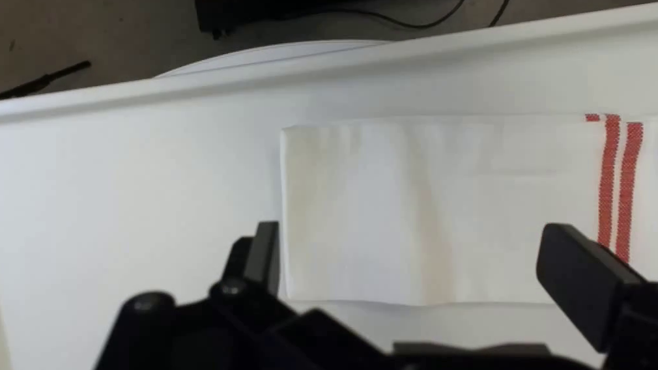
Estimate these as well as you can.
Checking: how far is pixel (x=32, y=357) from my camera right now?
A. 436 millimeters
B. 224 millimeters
A
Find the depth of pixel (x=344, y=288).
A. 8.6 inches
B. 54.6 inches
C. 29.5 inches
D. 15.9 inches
D
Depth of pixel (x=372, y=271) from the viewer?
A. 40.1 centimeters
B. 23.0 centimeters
A
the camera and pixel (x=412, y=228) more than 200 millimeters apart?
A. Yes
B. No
A
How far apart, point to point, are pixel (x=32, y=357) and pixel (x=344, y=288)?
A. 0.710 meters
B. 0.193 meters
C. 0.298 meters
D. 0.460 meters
C
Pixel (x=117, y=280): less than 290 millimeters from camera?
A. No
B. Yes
A
